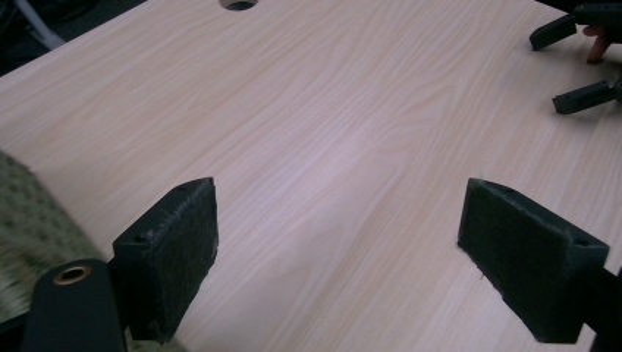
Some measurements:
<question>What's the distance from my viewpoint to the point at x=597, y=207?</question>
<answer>Looking through the camera, the point at x=597, y=207 is about 0.26 meters away.</answer>
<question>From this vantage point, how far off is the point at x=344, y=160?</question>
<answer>The point at x=344, y=160 lies at roughly 0.28 meters from the camera.</answer>
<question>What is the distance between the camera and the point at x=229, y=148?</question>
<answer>Relative to the camera, the point at x=229, y=148 sits at a depth of 0.28 meters.</answer>
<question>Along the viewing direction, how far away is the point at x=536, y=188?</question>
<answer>Judging by eye, the point at x=536, y=188 is 0.27 meters from the camera.</answer>
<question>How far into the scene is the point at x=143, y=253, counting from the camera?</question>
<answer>The range from the camera to the point at x=143, y=253 is 0.06 meters.</answer>
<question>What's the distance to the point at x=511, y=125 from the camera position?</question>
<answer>The z-distance from the camera to the point at x=511, y=125 is 0.31 meters.</answer>
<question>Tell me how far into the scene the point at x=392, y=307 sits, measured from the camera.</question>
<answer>The image puts the point at x=392, y=307 at a depth of 0.22 meters.</answer>
